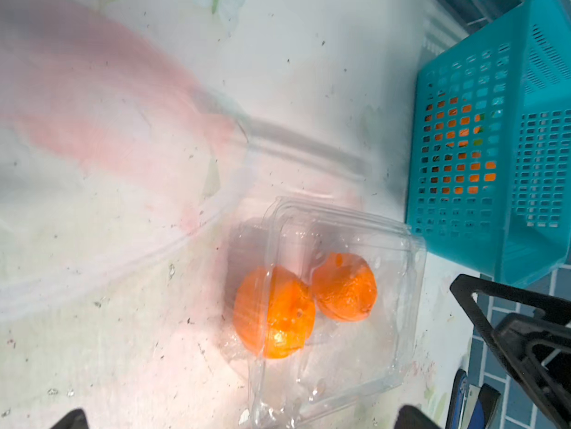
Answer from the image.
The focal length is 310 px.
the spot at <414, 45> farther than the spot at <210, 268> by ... 7.0 inches
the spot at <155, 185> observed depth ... 7.3 inches
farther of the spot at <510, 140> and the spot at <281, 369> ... the spot at <510, 140>
